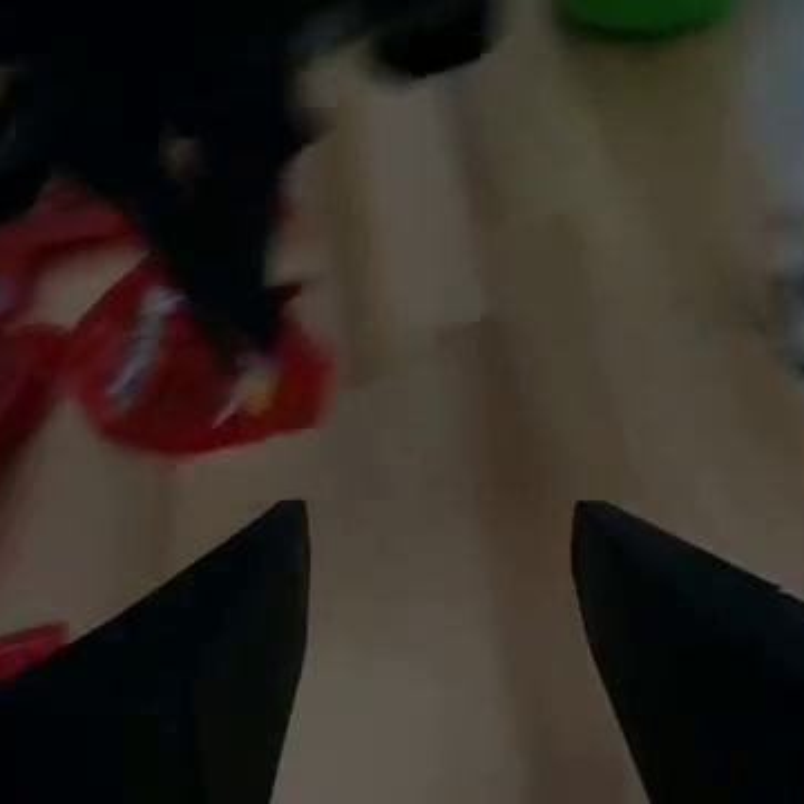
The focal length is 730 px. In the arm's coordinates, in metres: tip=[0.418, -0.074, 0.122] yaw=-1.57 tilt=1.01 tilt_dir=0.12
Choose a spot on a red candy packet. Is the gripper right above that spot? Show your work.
Red candy packet: pixel (152, 387)
Going straight down, the gripper lands at: (497, 730)
Offset right in the picture ≈ -0.127 m
Offset up in the picture ≈ 0.133 m
Picture right, in the arm's axes = (cos(yaw), sin(yaw)) = (cos(-1.57), sin(-1.57)) = (0.001, -1.000)
Picture up, in the arm's axes = (-sin(yaw), cos(yaw)) = (1.000, 0.001)
Move = offset right × picture right + offset up × picture up = -0.127 × (0.001, -1.000) + 0.133 × (1.000, 0.001) = (0.133, 0.127) m
Goal = tip + move = (0.418, -0.074) + (0.133, 0.127) = (0.551, 0.053) m
Length of the move = √(0.133² + 0.127²) = 0.184 m
Lined up (within 0.02 m)? 0.184 ≥ 0.02, so no
